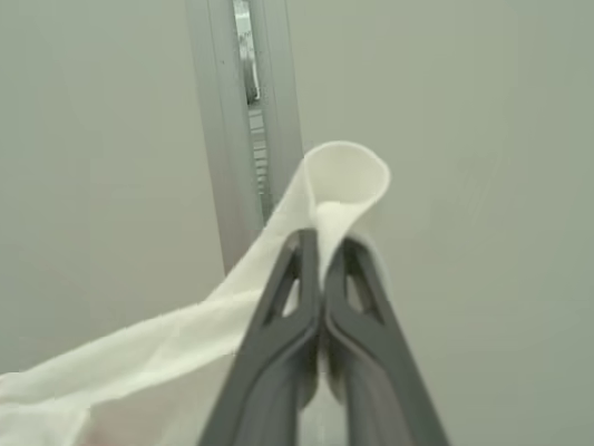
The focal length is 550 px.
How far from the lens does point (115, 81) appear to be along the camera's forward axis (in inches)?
19.12

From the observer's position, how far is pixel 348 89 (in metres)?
0.46

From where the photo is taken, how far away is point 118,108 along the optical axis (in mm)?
489

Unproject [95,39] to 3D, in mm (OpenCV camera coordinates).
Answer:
(-179, -163, 483)

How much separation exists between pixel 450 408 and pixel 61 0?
1.644ft

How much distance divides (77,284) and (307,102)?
0.898 ft

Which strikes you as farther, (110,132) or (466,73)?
(110,132)

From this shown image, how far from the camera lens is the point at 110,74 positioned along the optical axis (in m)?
0.48

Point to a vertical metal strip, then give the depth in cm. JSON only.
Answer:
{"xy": [237, 26], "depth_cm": 46.5}

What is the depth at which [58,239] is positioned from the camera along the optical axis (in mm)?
516

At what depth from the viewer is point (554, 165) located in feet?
1.46

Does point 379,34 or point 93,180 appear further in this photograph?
point 93,180

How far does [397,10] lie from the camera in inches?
17.54

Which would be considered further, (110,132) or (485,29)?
(110,132)

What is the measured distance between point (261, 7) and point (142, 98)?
132mm

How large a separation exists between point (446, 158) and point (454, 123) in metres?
0.03

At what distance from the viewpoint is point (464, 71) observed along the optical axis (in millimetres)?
445

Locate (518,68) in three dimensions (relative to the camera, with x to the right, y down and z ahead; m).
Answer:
(0.181, -0.125, 0.438)
